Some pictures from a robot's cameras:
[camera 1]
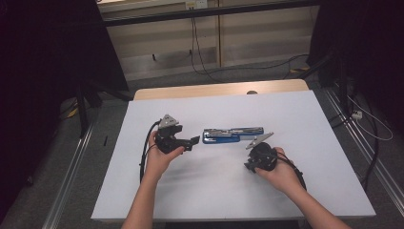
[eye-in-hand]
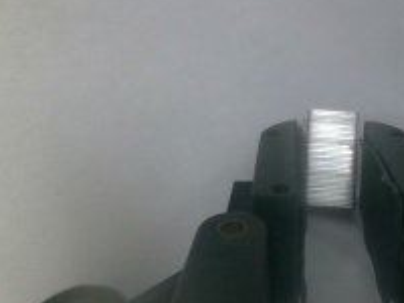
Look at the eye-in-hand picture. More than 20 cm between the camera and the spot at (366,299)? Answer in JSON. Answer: {"answer": false}
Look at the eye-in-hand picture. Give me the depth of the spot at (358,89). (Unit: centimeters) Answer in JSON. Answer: {"answer_cm": 11.1}
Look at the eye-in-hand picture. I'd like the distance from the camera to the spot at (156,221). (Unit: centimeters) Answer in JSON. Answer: {"answer_cm": 11.6}
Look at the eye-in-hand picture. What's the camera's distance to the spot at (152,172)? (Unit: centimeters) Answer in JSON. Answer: {"answer_cm": 11.9}
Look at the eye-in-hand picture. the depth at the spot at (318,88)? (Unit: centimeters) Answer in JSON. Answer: {"answer_cm": 11.4}
